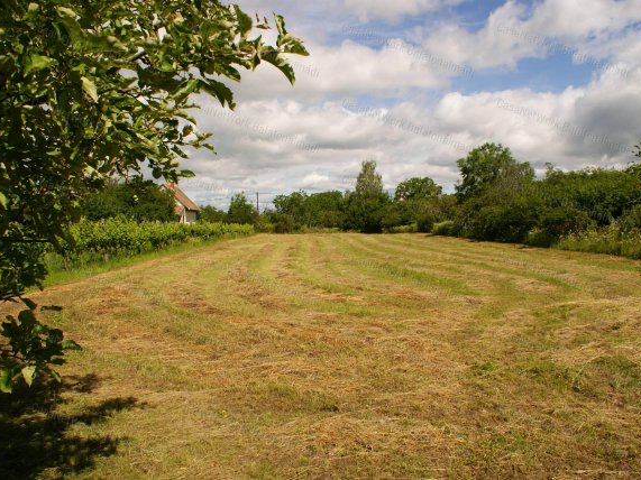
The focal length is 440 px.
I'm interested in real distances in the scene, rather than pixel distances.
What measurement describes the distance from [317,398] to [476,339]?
3.41 meters

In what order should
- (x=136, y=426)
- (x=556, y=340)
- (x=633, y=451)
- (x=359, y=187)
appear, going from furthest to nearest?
(x=359, y=187)
(x=556, y=340)
(x=136, y=426)
(x=633, y=451)

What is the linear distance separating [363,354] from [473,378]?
1696 millimetres

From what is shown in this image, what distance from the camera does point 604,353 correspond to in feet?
20.8

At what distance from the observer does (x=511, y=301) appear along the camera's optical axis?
10149mm

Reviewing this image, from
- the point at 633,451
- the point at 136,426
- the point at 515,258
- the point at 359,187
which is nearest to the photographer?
the point at 633,451

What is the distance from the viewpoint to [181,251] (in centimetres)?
2861

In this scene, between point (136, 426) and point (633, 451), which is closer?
point (633, 451)

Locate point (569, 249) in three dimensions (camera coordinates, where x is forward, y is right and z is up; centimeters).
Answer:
(2052, 1192, -46)

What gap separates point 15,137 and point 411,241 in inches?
1252

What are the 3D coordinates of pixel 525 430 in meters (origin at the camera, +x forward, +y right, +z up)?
(4.36, 2.08, -1.93)

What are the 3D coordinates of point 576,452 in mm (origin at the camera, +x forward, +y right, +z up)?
(3977, 2373, -1972)

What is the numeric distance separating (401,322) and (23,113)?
7532mm

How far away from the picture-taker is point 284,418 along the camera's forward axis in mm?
4831

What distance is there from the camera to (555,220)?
22.3m

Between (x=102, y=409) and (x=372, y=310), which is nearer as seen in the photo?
(x=102, y=409)

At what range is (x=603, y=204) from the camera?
20.5 meters

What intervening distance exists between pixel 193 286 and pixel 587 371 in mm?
11034

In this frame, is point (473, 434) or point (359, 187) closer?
point (473, 434)

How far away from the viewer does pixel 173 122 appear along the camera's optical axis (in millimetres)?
3373

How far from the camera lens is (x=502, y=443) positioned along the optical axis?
4.14 m

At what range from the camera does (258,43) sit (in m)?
2.06

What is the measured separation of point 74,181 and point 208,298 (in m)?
9.53
